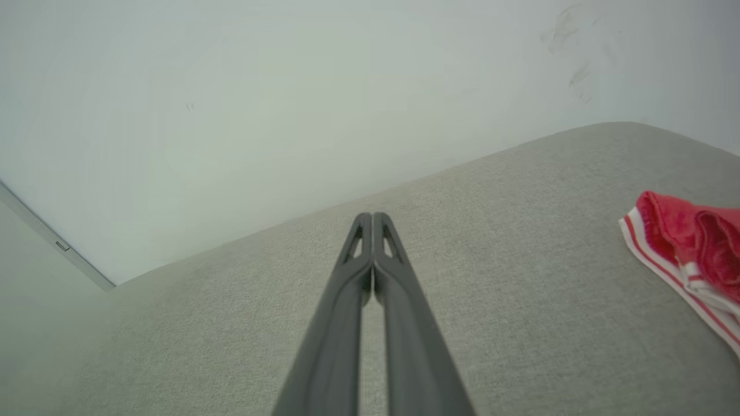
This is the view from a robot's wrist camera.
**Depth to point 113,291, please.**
Approx. 61.1 cm.

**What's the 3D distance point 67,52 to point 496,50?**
Approx. 86.3 cm.

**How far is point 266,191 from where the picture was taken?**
Approx. 68.4 cm.

